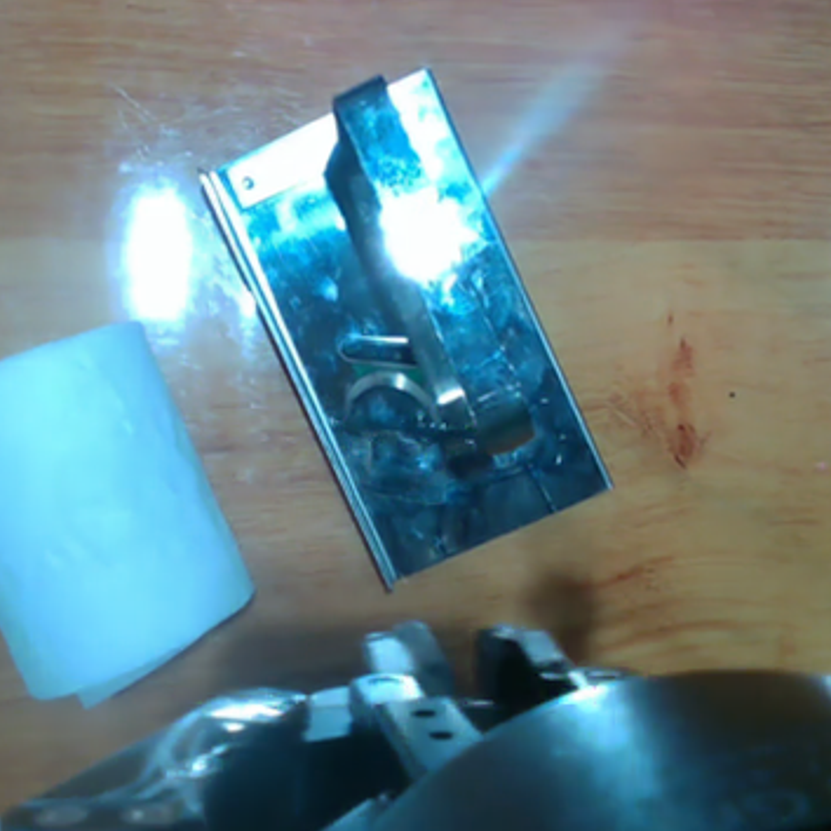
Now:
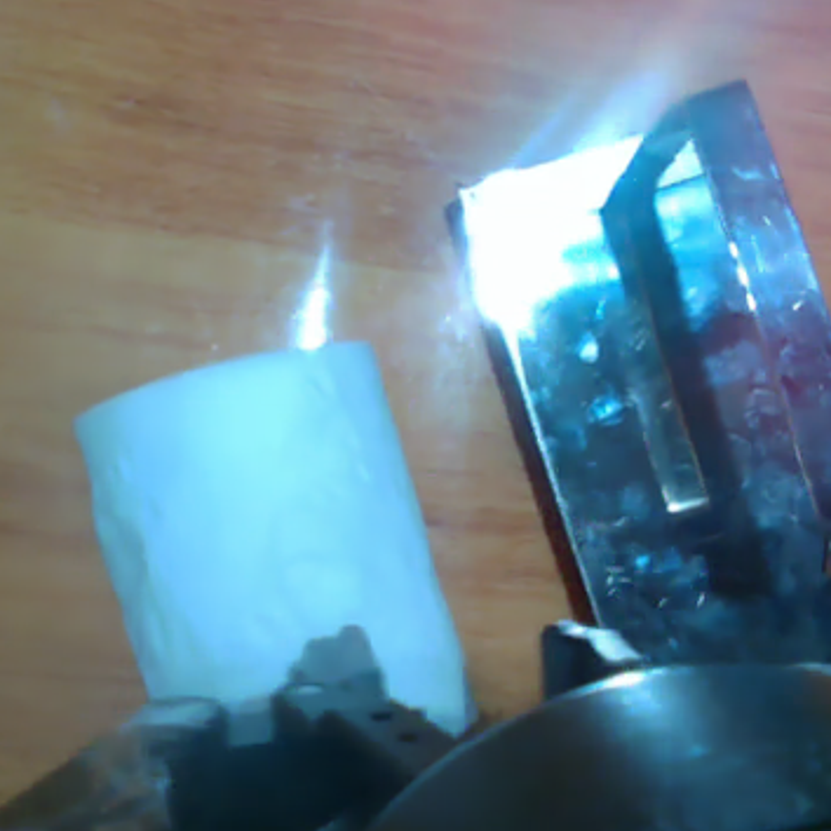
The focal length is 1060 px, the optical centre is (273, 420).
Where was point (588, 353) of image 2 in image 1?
[330, 293]
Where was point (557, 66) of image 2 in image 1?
[278, 52]
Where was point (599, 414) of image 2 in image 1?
[344, 342]
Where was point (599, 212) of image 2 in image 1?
[324, 175]
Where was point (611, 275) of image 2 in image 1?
[339, 227]
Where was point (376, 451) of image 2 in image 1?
[140, 411]
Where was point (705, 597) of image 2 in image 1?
[442, 476]
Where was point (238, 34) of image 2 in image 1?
[4, 57]
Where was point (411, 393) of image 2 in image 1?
[194, 345]
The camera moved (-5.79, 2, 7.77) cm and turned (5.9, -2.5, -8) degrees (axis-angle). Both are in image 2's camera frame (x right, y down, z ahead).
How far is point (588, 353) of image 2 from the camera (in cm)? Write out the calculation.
Same point in image 1: (330, 293)
Lens distortion: small
Corrected for the turn = (330, 293) rotated by (-5.9, 2.5, 8) degrees = (385, 415)
Disparity in x = 385 - 588 = -203 px
Pixels from centre = 385 - 273 = 112 px
Depth = (focal length × move right - pixels from centre × move ahead) / disparity = (1060 × (-5.79) - 112 × 7.77) / (-203) = (-6137.4 - 870.24) / (-203) = -7007.64 / (-203) = 34.5 cm
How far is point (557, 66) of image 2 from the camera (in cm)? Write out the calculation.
Same point in image 1: (278, 52)
Lens distortion: small
Corrected for the turn = (278, 52) rotated by (-5.9, 2.5, 8) degrees = (366, 177)
Disparity in x = 366 - 557 = -191 px
Pixels from centre = 366 - 273 = 93 px
Depth = (focal length × move right - pixels from centre × move ahead) / disparity = (1060 × (-5.79) - 93 × 7.77) / (-191) = (-6137.4 - 722.61) / (-191) = -6860.01 / (-191) = 35.9 cm
